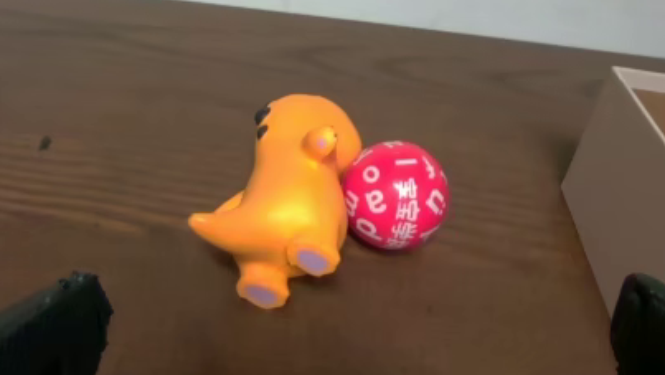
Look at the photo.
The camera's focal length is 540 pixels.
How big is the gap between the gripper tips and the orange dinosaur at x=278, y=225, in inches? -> 6.4 inches
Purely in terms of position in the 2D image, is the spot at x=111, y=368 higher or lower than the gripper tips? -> lower
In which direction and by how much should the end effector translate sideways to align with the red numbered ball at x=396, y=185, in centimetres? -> right by 2.5 centimetres
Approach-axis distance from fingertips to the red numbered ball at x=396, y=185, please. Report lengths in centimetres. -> 17.4 centimetres
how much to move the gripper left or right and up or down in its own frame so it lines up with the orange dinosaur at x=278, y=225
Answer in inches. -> left by 1.3 inches; down by 3.4 inches
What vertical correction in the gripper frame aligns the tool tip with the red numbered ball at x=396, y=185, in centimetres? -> down by 9.1 centimetres
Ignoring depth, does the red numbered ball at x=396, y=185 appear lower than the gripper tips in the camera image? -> no
